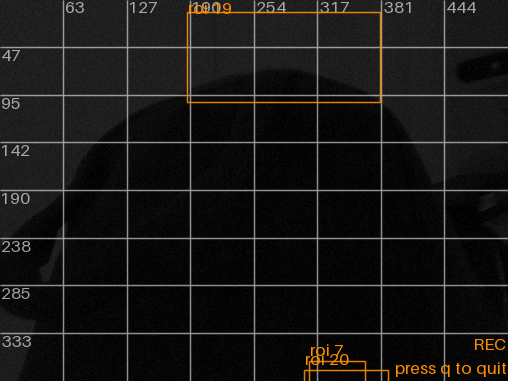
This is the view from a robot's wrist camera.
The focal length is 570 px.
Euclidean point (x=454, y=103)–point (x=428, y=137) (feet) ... 0.8
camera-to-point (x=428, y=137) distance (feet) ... 4.4
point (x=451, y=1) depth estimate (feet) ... 5.0
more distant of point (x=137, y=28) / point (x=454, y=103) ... point (x=454, y=103)
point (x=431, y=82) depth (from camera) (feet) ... 4.5
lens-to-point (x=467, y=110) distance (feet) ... 5.0
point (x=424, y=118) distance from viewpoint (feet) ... 4.3
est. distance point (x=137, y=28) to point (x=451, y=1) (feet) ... 3.9
